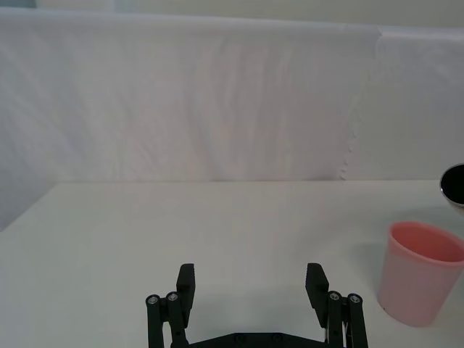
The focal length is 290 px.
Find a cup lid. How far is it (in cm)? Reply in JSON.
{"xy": [422, 272], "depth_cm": 27.0}
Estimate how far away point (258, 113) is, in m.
0.555
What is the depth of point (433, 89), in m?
0.561
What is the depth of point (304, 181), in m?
0.628
